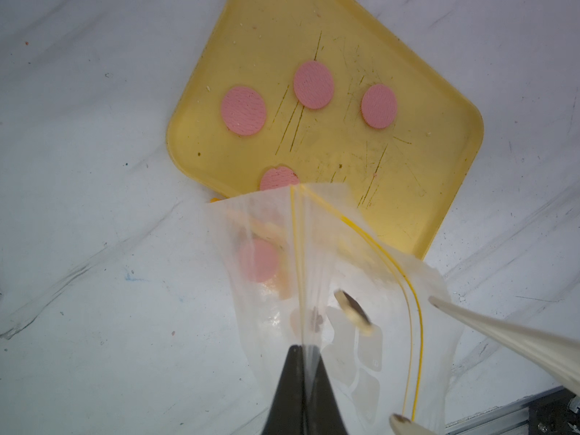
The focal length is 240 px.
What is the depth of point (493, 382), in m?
0.374
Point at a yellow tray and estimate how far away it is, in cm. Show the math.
Position in the image: (402, 165)
Edges: (201, 56), (462, 181)
Size in the image = sqrt((462 - 201)**2 + (181 - 56)**2) = 289 px
Actual size ~ 31.2 cm
Depth = focal length * actual size / size in the image = 240 * 31.2 / 289 = 25.9 cm
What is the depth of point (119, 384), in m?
0.247
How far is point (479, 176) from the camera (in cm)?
31.3
